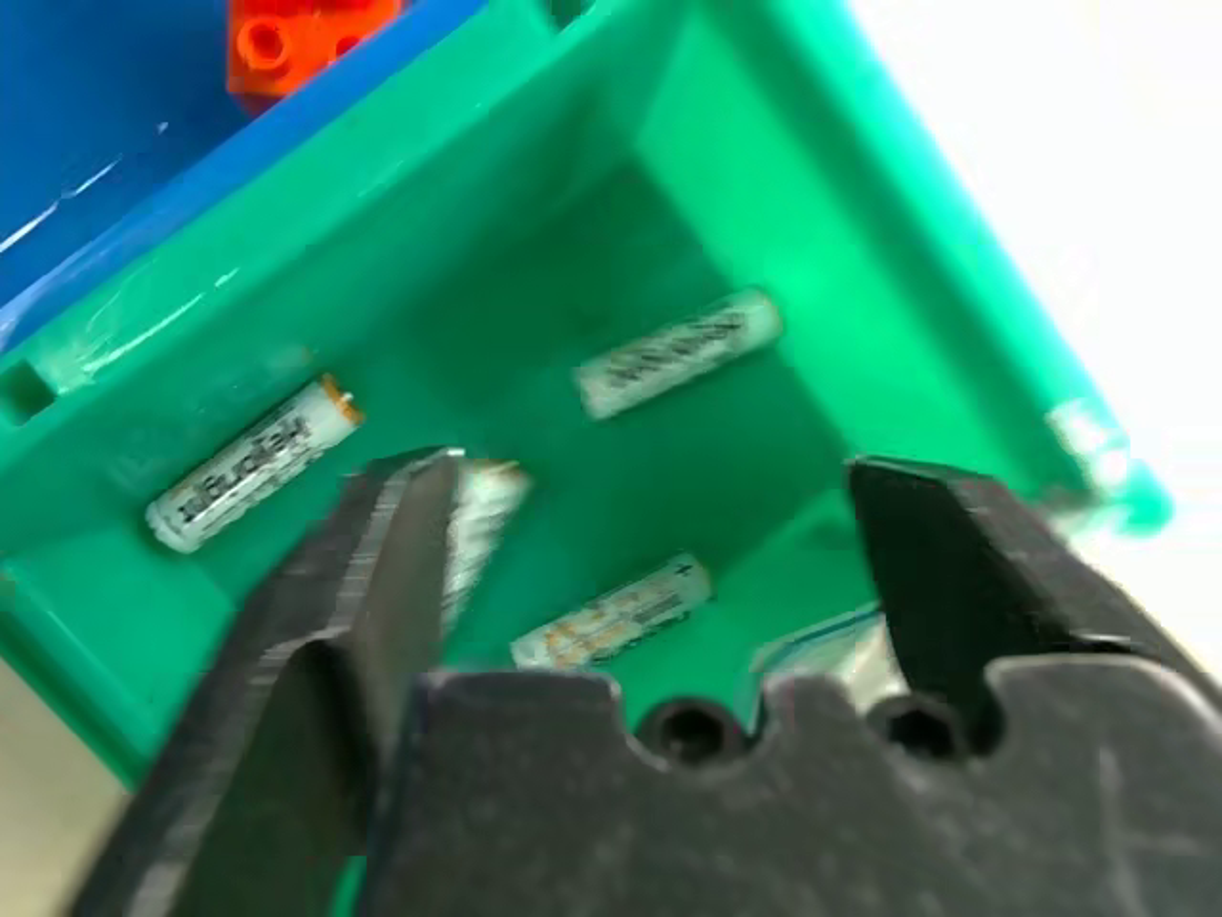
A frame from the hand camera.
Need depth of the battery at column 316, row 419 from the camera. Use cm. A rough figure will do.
17
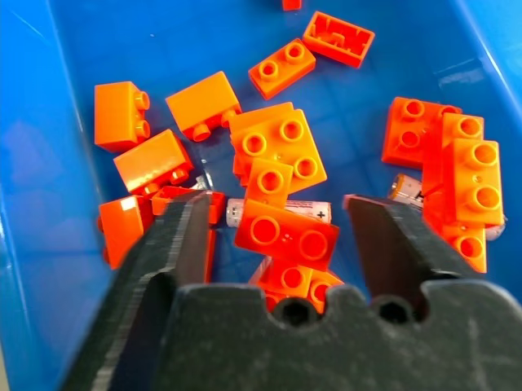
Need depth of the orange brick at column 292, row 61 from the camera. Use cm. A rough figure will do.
15
